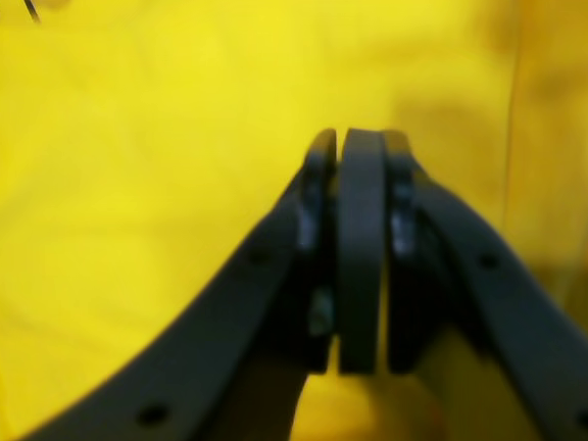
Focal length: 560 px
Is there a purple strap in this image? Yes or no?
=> no
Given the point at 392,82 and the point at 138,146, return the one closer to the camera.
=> the point at 392,82
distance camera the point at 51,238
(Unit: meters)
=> roughly 0.230 m
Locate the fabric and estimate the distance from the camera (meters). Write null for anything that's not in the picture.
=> 72,157, 0.221 m
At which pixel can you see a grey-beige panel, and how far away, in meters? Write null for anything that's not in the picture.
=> null
